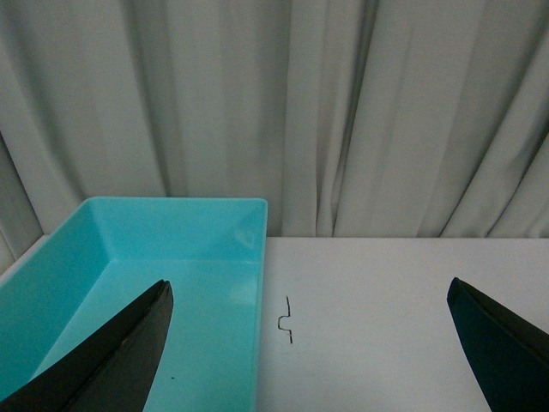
In the photo, the teal bin located at [172, 203] is found to the left of the gripper.
The small black squiggle located at [289, 314] is located 342 millimeters from the end effector's fingertips.
